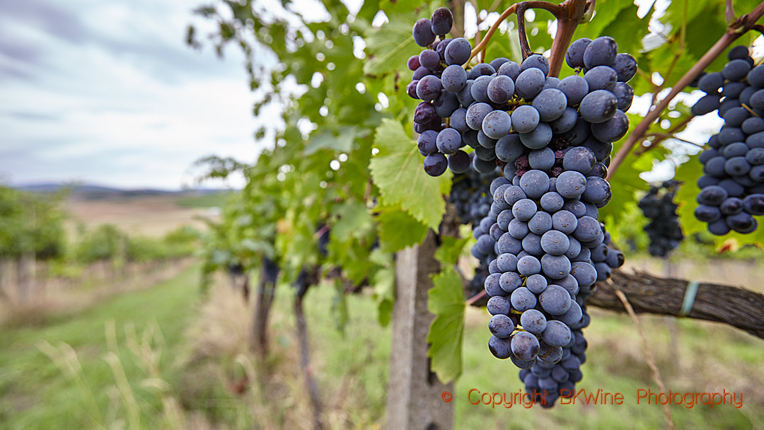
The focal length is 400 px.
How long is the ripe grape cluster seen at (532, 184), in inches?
roughly 8.4 in
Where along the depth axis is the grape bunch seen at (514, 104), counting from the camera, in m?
roughly 0.213 m
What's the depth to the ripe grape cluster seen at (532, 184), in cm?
roughly 20.5 cm
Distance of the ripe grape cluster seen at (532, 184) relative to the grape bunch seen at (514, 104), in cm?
roughly 4.5 cm
